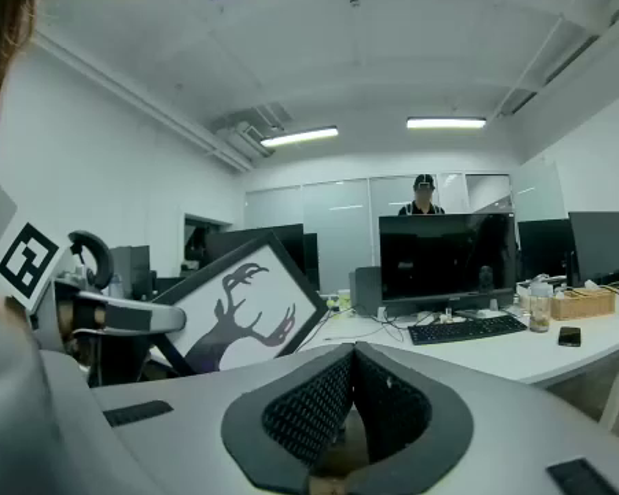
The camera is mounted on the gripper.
Query: The monitor @ x=448, y=254 — depth?
1) 0.71 metres
2) 1.52 metres
Result: 1
Query: How do pixel x=183, y=204 and pixel x=365, y=298 compare, which is closer to the camera?
1) pixel x=365, y=298
2) pixel x=183, y=204
Result: 1
Query: Quick one: depth of pixel x=439, y=387?
1) 0.05 metres
2) 0.10 metres
3) 0.02 metres
4) 0.03 metres
Result: 1
Query: distance from camera to pixel x=380, y=135?
1) 3.30 metres
2) 5.92 metres
Result: 1
Query: Can you estimate how far pixel x=512, y=200 is from the monitor @ x=448, y=254?
1) 3.61 metres
2) 0.77 metres
3) 0.36 metres
4) 1.67 metres
Result: 1
Query: i need the depth for pixel x=538, y=232
1) 2.53 metres
2) 1.73 metres
3) 1.18 metres
4) 0.81 metres
Result: 4
